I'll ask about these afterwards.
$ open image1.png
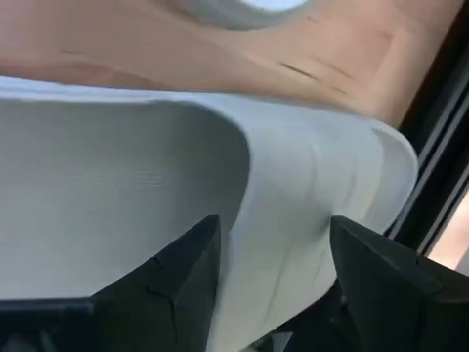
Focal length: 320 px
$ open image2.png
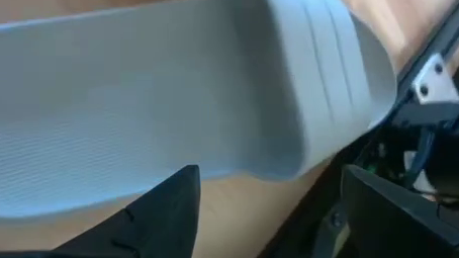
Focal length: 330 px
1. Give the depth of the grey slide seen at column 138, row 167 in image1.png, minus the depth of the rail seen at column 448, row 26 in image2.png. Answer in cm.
-18.8 cm.
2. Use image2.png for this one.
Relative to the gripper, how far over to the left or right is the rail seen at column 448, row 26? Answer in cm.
17.7 cm right.
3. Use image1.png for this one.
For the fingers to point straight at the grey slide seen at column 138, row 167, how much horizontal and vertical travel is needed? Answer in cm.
5.5 cm left; 1.6 cm up.
